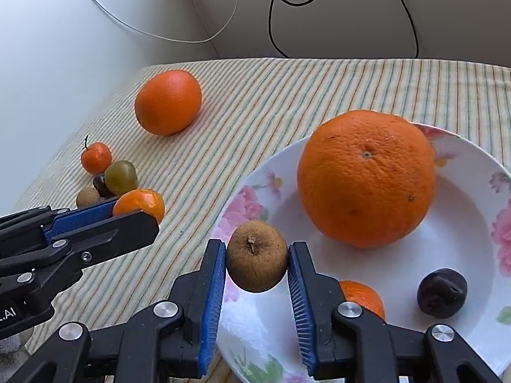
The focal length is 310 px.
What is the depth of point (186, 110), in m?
0.309
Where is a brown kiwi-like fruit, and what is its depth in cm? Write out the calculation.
Pixel: (256, 255)
Endpoints: (237, 286), (275, 229)
Apparent size = sqrt((275 - 237)^2 + (286 - 229)^2) = 69 px
Real size: about 2.6 cm
Depth = focal length * real size / apparent size = 310 * 2.6 / 69 = 11.7 cm
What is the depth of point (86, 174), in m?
0.341
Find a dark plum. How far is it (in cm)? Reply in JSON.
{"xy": [442, 291], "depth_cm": 11.3}
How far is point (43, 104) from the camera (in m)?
0.391
